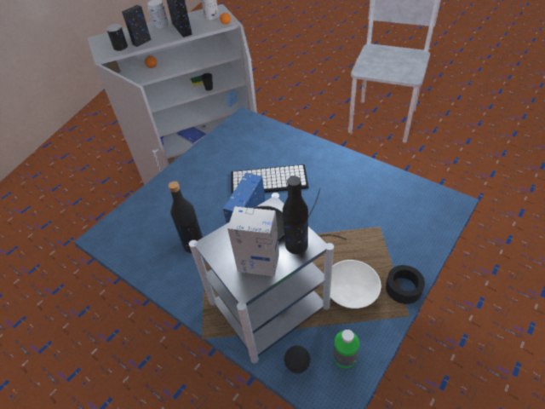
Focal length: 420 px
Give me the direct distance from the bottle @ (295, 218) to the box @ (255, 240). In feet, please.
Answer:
Approximately 0.4 ft
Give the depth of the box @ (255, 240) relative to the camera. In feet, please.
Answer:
Approximately 3.0 ft
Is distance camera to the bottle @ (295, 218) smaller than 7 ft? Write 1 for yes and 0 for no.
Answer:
1
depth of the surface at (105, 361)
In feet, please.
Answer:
Approximately 6.5 ft
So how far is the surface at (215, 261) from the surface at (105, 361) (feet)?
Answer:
Approximately 4.2 ft
